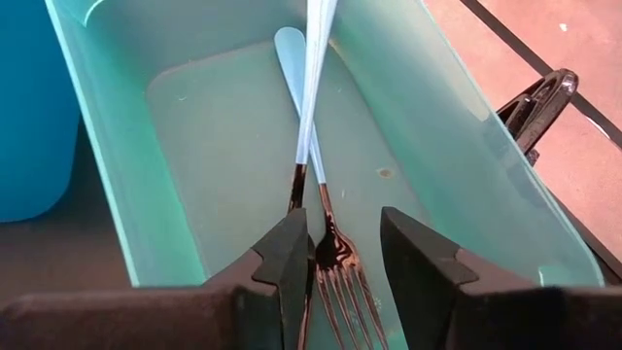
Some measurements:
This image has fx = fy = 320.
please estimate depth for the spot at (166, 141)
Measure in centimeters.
15.9 centimeters.
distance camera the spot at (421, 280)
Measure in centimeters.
7.4 centimeters.
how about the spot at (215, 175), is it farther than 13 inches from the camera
No.
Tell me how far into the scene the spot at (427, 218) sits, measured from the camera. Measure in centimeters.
16.1 centimeters.
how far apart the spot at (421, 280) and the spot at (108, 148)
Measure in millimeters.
96 millimeters.
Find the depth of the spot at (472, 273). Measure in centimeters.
6.3 centimeters.
